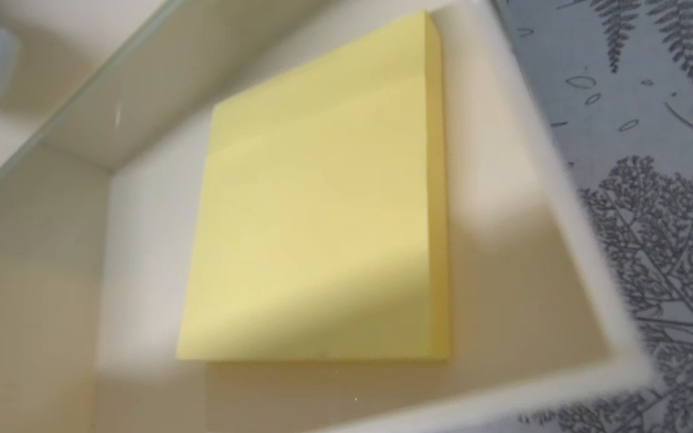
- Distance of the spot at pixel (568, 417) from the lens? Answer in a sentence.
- From where the picture was taken, the spot at pixel (568, 417) is about 11.4 centimeters away.
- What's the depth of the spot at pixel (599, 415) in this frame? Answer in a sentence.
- As far as I can tell, the spot at pixel (599, 415) is 11.0 centimeters from the camera.
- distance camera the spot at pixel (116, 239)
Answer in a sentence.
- The spot at pixel (116, 239) has a depth from the camera of 17.0 centimeters.
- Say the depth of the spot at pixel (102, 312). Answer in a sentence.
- The spot at pixel (102, 312) appears at a camera distance of 16.1 centimeters.
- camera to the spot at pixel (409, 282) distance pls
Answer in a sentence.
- The picture puts the spot at pixel (409, 282) at a depth of 8.6 centimeters.
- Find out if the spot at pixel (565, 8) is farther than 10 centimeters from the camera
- Yes
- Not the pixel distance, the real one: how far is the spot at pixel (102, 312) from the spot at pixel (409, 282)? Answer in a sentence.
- Measured point to point, the spot at pixel (102, 312) and the spot at pixel (409, 282) are 13.0 centimeters apart.
